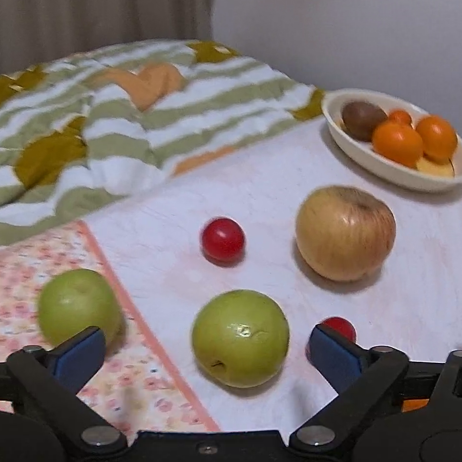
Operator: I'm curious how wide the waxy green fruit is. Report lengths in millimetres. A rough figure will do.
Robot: 52
